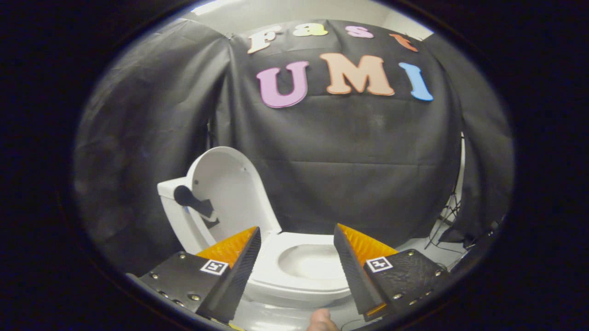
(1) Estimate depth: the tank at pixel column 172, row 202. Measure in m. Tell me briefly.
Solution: The tank at pixel column 172, row 202 sits 0.251 m from the camera.
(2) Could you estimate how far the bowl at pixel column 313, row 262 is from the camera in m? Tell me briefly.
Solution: Measured from the camera, the bowl at pixel column 313, row 262 is 0.477 m away.
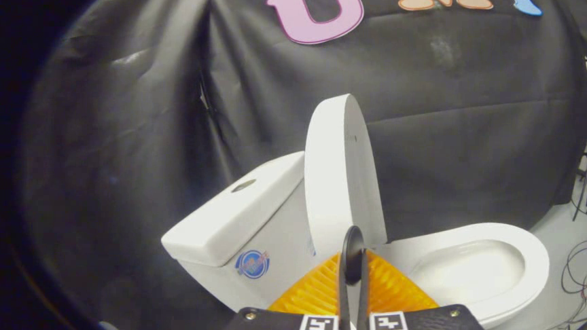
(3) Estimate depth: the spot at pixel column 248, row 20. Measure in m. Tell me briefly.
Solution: The spot at pixel column 248, row 20 sits 0.673 m from the camera.
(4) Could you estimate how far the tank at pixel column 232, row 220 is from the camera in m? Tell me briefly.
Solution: Measured from the camera, the tank at pixel column 232, row 220 is 0.224 m away.
